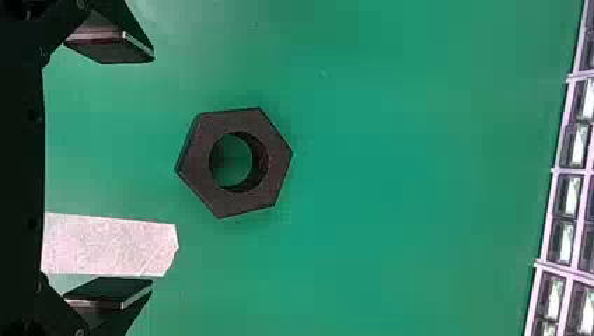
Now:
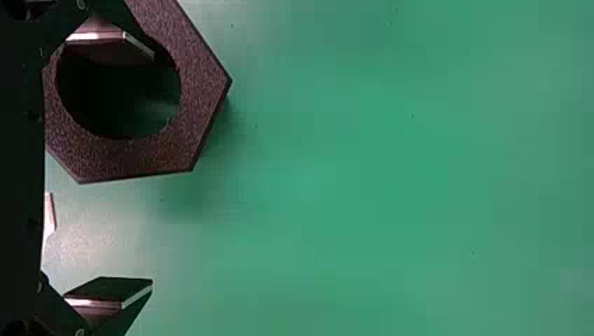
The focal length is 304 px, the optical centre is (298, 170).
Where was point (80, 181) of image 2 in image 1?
[218, 216]
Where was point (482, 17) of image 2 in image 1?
[422, 87]
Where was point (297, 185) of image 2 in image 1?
[318, 205]
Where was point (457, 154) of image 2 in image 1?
[412, 176]
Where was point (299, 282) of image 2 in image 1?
[322, 268]
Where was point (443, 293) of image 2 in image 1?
[410, 267]
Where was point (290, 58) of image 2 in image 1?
[309, 125]
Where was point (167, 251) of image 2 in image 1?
[242, 255]
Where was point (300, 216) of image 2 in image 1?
[321, 225]
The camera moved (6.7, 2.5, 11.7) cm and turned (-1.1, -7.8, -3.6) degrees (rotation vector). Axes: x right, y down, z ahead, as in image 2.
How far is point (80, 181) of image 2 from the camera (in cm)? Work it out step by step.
Match in image 1: (218, 216)
Lens distortion: small
Corrected for the turn = (218, 216) rotated by (1.1, 7.8, 3.6) degrees = (259, 205)
Shift in x = 259 - 80 = 179 px
Pixels from centre = 259 - 298 = -39 px
Depth = (focal length * move right - pixels from centre * move ahead) / shift = (304 * 6.7 - (-39) * 11.7) / 179 = (2036.8 - (-456.3)) / 179 = 2493.1 / 179 = 13.9 cm
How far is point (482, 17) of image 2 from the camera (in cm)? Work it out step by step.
Match in image 1: (422, 87)
Lens distortion: small
Corrected for the turn = (422, 87) rotated by (1.1, 7.8, 3.6) degrees = (480, 85)
Shift in y = 85 - 17 = 68 px
Pixels from centre = 85 - 170 = -85 px
Depth = (focal length * move down - pixels from centre * move ahead) / shift = (304 * 2.5 - (-85) * 11.7) / 68 = (760 - (-994.5)) / 68 = 1754.5 / 68 = 25.8 cm
